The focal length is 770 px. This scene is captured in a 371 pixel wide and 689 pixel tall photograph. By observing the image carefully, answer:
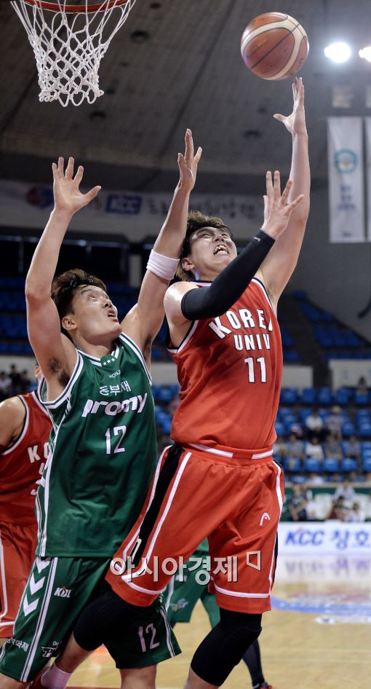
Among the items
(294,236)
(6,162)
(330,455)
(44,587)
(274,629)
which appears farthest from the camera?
(6,162)

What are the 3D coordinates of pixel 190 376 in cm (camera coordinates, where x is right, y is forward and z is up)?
(2, 318, -13)

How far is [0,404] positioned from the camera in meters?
4.03

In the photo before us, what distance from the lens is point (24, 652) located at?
2.87 meters

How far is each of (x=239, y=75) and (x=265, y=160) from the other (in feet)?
11.5

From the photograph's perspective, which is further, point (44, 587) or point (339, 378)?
point (339, 378)

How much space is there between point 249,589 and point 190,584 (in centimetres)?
209

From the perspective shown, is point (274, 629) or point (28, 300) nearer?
point (28, 300)

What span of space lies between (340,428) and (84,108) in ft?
30.8

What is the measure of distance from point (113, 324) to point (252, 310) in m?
0.60

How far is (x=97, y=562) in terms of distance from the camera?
3.02 m

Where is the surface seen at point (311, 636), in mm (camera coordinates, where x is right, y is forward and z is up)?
(1025, 6238, -2366)

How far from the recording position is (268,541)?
301 cm

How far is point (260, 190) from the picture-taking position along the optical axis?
22484 mm

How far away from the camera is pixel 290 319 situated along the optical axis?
902 inches

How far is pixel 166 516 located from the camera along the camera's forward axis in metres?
2.94

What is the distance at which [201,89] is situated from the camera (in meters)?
18.0

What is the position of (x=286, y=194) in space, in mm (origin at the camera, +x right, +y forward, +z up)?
(413, 3129, 609)

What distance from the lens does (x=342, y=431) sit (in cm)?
1727

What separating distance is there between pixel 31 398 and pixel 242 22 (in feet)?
47.4

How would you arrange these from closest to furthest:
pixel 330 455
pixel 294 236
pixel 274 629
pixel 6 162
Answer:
pixel 294 236 → pixel 274 629 → pixel 330 455 → pixel 6 162

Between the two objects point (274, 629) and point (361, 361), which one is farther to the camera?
point (361, 361)

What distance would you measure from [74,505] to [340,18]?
51.5 ft
